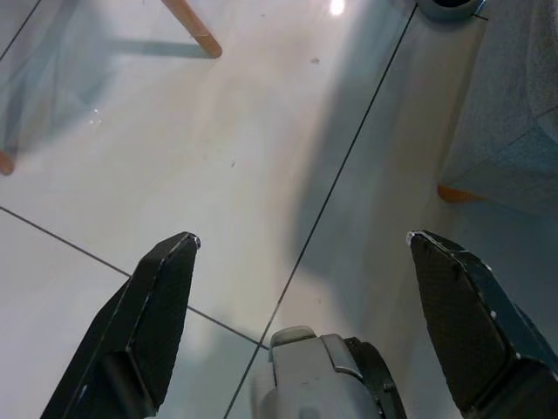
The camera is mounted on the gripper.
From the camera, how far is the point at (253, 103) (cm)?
From the lens, the point at (253, 103) is about 56.4 cm away.
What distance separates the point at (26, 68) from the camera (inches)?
The range from the camera to the point at (26, 68) is 24.1 in.
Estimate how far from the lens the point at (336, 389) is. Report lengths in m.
The point at (336, 389) is at a depth of 0.197 m.
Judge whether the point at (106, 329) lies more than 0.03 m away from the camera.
Yes
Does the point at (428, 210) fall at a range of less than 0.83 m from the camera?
Yes
